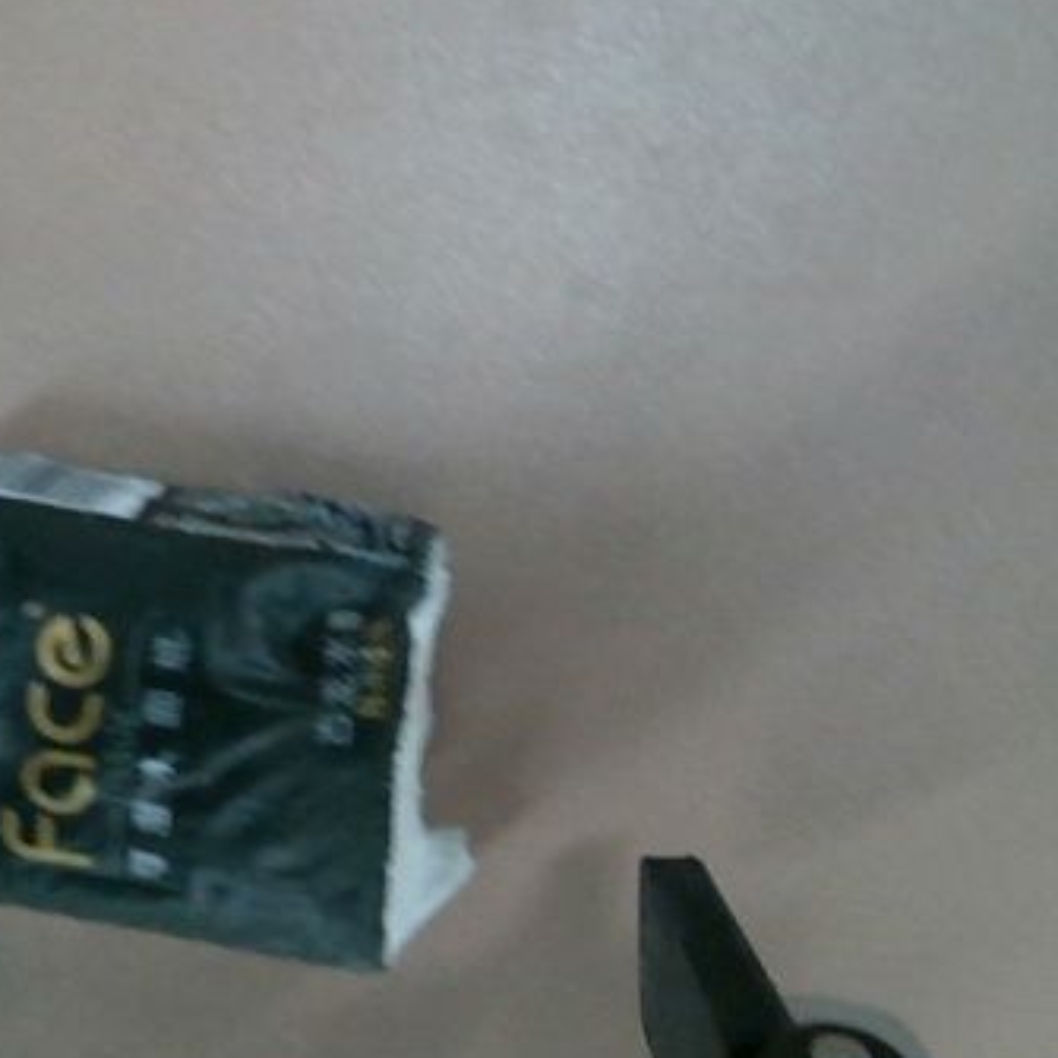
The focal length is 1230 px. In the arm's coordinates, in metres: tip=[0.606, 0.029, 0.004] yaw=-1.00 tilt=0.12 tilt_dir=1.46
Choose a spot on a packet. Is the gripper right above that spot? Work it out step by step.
Packet: pixel (140, 737)
Where the gripper would land: (283, 885)
Offset right in the picture: about -0.010 m
Offset up in the picture: about 0.028 m
Picture right, in the arm's axes = (cos(yaw), sin(yaw)) = (cos(-1.00), sin(-1.00)) = (0.540, -0.841)
Picture up, in the arm's axes = (-sin(yaw), cos(yaw)) = (0.841, 0.540)
Move = offset right * picture right + offset up * picture up = -0.010 * (0.540, -0.841) + 0.028 * (0.841, 0.540) = (0.018, 0.024) m
Target = tip + move = (0.606, 0.029) + (0.018, 0.024) = (0.624, 0.053) m
Distance to move = sqrt(0.018^2 + 0.024^2) = 0.030 m
Lined up (within 0.02 m)? 0.030 >= 0.02, so no
